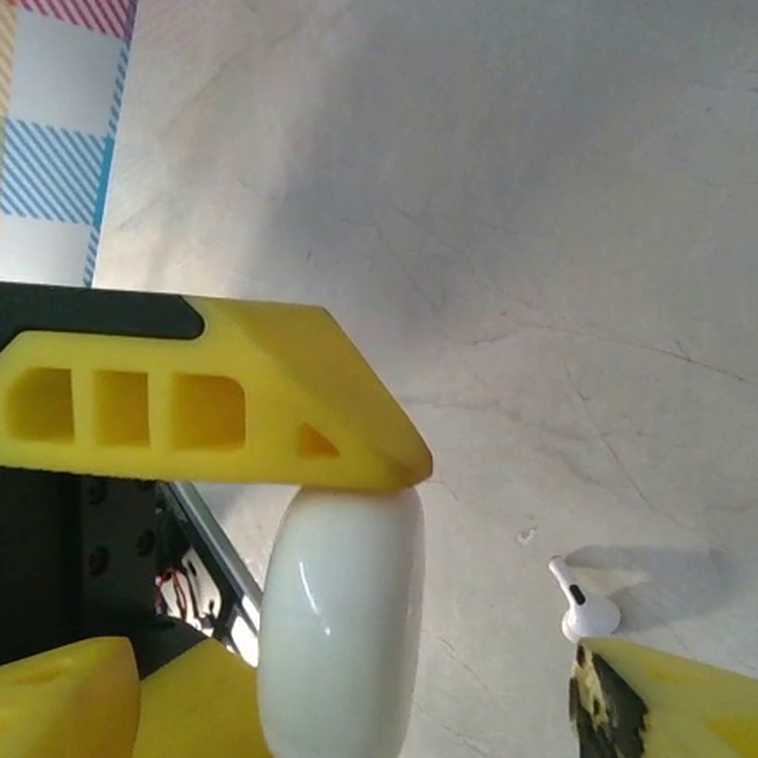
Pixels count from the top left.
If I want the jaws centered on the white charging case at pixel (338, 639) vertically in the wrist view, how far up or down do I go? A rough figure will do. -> Should be 1 cm up.
